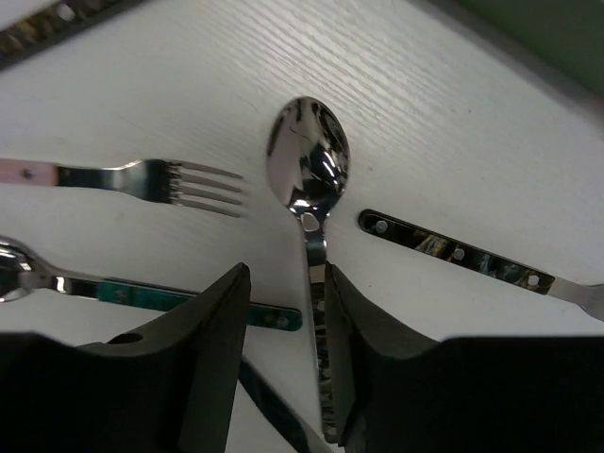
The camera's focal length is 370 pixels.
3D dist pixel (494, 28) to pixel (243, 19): 4.9 inches
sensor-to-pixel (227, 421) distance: 4.3 inches
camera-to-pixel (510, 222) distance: 8.2 inches
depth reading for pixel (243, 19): 7.0 inches
